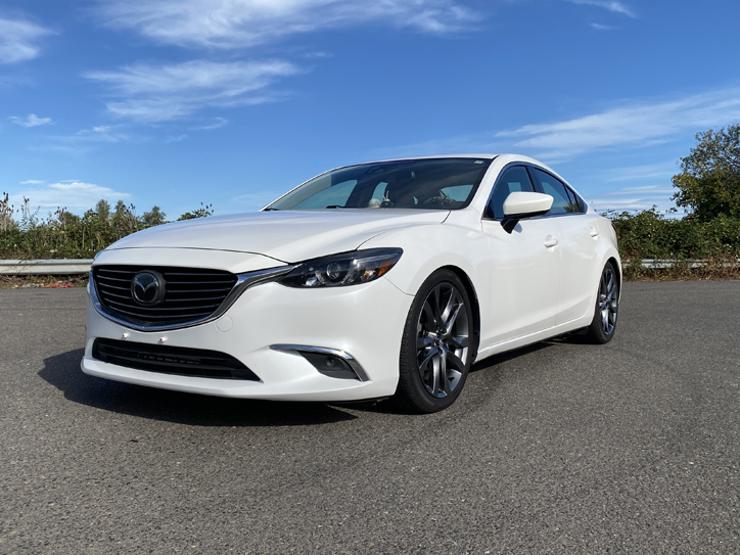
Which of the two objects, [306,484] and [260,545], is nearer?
[260,545]

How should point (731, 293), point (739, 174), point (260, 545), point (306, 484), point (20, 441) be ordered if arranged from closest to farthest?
1. point (260, 545)
2. point (306, 484)
3. point (20, 441)
4. point (731, 293)
5. point (739, 174)

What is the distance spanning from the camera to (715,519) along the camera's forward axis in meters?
2.57

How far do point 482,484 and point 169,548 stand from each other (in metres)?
1.27

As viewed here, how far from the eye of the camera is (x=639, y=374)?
5.08 m

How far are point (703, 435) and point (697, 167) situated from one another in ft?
181

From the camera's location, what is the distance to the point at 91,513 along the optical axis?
8.56 feet

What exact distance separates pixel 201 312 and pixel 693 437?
254cm

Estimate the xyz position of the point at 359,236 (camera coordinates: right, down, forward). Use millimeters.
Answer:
(-55, -209, 3600)

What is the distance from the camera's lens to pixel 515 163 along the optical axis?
5.37 metres

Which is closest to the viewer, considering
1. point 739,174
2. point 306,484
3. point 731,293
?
point 306,484

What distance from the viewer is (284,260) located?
11.1 ft

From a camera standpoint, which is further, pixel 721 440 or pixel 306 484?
pixel 721 440

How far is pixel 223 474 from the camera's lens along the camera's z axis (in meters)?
3.01

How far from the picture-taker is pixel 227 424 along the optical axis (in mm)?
3730

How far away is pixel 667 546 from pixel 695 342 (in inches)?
176

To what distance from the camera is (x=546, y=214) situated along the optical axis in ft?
17.9

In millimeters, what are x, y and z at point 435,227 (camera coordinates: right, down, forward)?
(371, -282, 3966)

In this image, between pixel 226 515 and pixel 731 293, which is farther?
pixel 731 293

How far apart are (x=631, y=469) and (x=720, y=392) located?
1.77 m

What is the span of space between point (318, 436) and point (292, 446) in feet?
0.61

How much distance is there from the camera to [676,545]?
2.36 meters

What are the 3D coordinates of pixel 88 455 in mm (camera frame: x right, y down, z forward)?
(-1297, 819, 3248)
